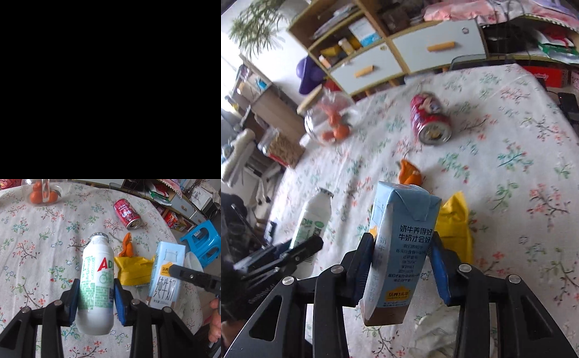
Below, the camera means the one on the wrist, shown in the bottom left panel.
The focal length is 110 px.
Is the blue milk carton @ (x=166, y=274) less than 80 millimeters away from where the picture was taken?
No

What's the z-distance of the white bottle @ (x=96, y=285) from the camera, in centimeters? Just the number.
10

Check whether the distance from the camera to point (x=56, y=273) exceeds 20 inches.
No

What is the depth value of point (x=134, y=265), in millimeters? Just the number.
209

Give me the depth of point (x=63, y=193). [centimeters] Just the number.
25

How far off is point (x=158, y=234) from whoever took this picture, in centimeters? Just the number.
33

